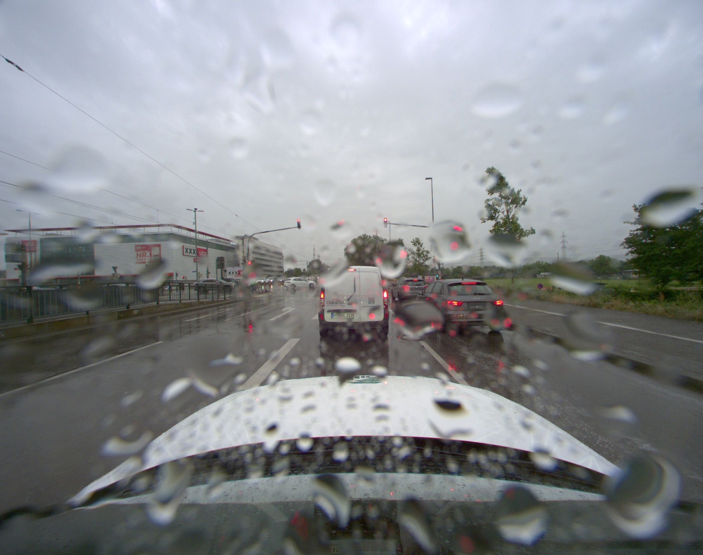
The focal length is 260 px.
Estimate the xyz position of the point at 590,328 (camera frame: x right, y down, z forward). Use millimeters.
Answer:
(5670, 1262, 6387)

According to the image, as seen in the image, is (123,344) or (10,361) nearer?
(10,361)

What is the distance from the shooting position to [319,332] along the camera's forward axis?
6.16m

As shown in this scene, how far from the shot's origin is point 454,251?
75.6 ft

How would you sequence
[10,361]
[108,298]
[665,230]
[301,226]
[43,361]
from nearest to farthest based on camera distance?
[10,361] < [43,361] < [108,298] < [301,226] < [665,230]

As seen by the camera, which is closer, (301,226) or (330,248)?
(330,248)

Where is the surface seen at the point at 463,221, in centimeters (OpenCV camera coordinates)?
(917, -462, 2254)

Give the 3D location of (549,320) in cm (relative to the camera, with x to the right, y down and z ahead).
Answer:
(551, 127, 752)

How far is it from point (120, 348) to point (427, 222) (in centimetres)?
2163

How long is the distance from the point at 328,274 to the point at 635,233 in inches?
1671

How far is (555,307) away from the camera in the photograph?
9810 mm

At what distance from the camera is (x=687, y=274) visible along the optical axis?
2798cm

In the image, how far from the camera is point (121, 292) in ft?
31.1

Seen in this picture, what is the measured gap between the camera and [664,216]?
98.8 ft

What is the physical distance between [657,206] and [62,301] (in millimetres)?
48155

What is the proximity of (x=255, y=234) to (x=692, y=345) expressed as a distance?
971 inches

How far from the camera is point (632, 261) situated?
33.6 meters

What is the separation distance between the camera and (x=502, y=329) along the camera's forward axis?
21.9 ft

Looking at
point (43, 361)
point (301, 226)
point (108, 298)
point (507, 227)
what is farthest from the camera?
point (301, 226)

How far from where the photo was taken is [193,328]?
13542 millimetres

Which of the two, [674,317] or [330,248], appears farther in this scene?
[674,317]

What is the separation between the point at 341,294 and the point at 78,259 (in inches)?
962

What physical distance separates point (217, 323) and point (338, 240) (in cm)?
1322
